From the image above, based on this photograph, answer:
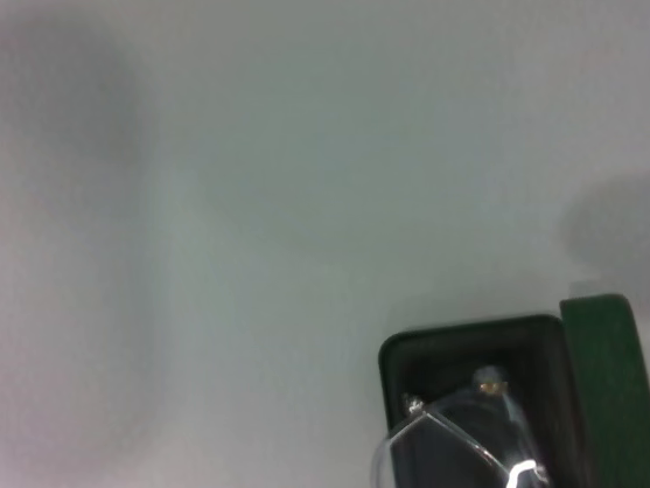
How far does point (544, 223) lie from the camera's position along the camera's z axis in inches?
10.73

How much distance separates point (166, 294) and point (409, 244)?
9.6 centimetres

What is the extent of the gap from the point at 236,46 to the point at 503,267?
0.140m

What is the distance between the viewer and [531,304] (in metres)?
0.267

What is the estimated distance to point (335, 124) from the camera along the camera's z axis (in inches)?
11.18

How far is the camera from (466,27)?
28.9 cm

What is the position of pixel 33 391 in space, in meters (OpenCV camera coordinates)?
(-0.109, 0.055, 0.268)

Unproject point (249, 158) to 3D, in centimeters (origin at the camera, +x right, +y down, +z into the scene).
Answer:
(-3.0, -3.4, 28.2)

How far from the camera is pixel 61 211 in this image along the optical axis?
0.281m

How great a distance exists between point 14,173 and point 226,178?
0.084 metres

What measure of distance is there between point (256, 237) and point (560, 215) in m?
0.118

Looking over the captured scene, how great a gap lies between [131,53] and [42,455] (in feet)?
0.528

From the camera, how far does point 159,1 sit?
297mm

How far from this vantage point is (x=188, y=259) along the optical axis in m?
0.275

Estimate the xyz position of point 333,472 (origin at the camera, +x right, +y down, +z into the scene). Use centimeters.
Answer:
(0.3, 8.3, 25.9)

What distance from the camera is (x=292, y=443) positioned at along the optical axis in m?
0.261

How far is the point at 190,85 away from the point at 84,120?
0.147ft

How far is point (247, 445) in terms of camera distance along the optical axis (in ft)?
0.859
